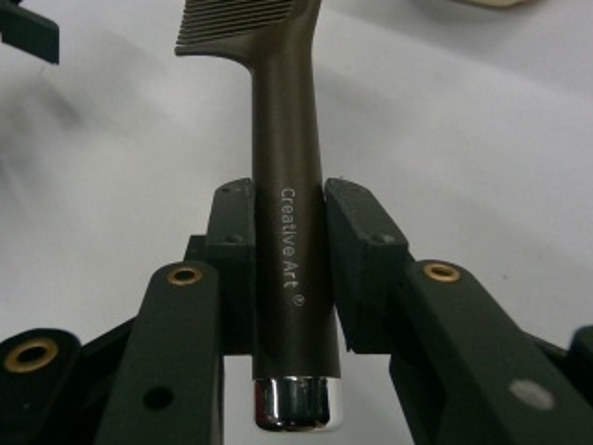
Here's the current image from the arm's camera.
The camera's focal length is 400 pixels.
**At what distance from the camera does the teeth appear, in mm? Just the number.**
121

**Find a round handle. Give the pixel, then the depth in mm.**
(290, 241), 86 millimeters

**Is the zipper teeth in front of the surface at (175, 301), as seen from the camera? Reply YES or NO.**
No zipper teeth visible

**Work out which of the surface at (334, 125) and the surface at (182, 62) is closer to the camera.**
surface at (334, 125)

